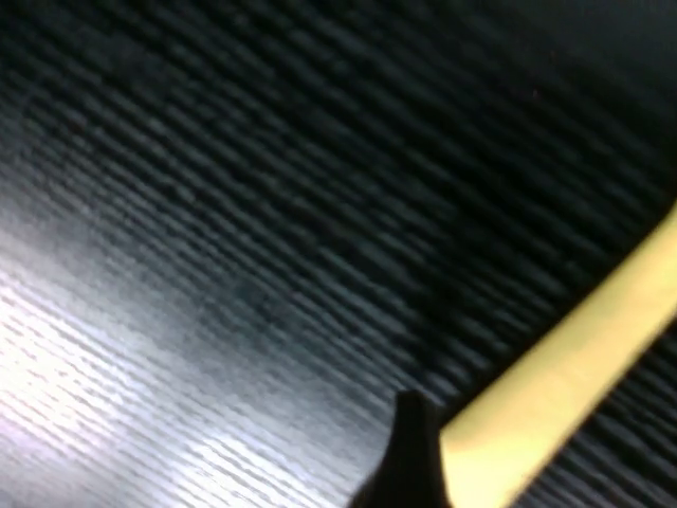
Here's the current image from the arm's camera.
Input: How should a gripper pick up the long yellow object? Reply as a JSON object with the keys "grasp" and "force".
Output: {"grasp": "close the fingers across its narrow width", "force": "gentle but firm"}
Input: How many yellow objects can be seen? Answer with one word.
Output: One
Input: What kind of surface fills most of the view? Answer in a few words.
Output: A dark, finely ridged surface
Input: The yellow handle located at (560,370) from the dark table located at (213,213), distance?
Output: 8.0 centimeters
